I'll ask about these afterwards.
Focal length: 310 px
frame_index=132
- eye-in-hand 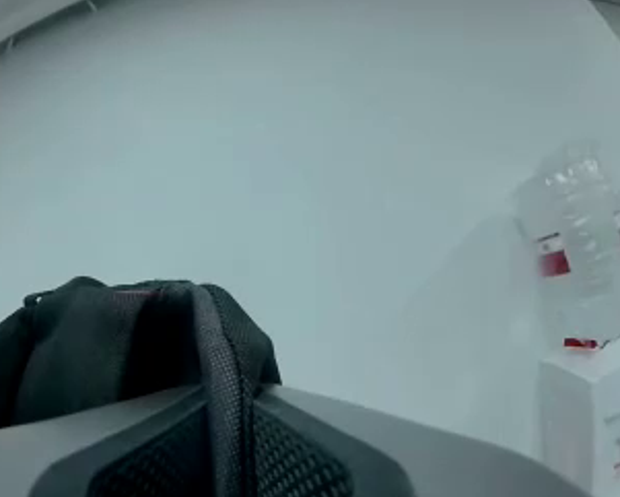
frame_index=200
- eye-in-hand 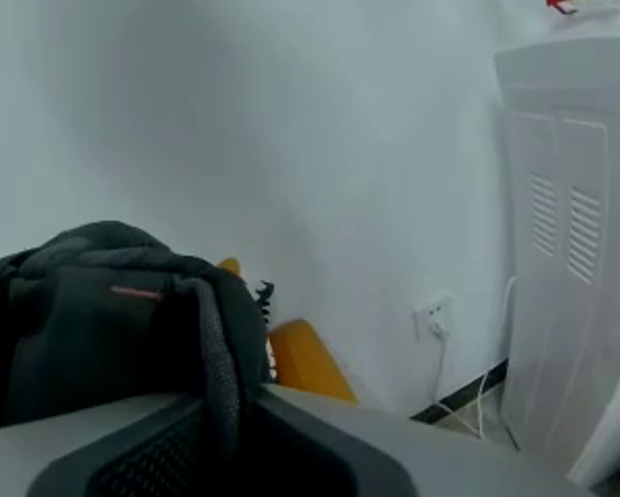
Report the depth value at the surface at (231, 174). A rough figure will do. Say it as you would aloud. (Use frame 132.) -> Thirty-five inches
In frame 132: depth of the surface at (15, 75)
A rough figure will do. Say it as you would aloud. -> Thirty-five inches
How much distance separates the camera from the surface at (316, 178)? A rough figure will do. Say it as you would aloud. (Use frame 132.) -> Thirty-five inches
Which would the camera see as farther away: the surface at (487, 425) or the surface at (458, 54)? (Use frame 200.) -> The surface at (487, 425)
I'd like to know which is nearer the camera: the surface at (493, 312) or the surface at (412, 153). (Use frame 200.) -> The surface at (412, 153)
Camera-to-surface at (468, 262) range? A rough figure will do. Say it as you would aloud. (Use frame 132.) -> Thirty-five inches
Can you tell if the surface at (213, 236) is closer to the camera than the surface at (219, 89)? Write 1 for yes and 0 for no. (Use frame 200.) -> 0
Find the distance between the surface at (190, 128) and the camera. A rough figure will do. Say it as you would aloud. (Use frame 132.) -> Thirty-five inches
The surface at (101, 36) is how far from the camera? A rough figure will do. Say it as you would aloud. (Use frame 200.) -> Eleven inches
